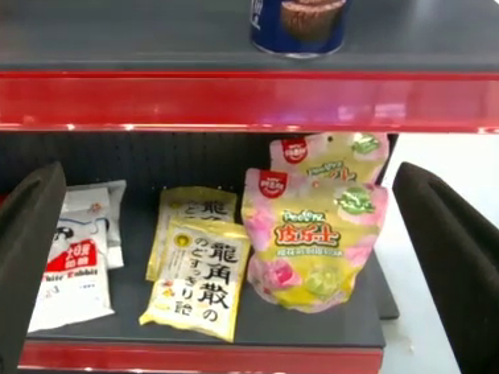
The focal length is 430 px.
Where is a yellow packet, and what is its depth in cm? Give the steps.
Location: (193, 303)
Edge pixels: (159, 268), (242, 284)
Apparent size = √((242 − 159)² + (284 − 268)²) = 85 px
Actual size ≈ 12.5 cm
Distance from the camera = focal length × actual size ÷ apparent size = 430 × 12.5 ÷ 85 = 63.2 cm
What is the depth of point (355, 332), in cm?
60.5
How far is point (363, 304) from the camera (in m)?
0.638
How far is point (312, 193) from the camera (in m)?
0.536
